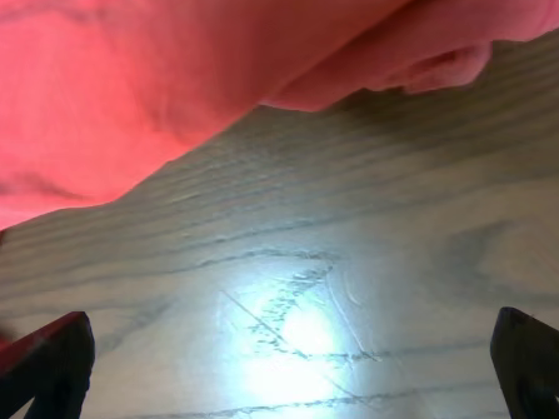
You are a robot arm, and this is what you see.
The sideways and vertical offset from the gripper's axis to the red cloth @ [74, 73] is 9.9 centimetres left and 4.5 centimetres up.
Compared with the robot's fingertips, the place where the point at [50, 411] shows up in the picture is lower.
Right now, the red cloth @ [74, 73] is 16.1 centimetres from the gripper tips.
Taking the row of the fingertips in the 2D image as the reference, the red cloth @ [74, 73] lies above it.
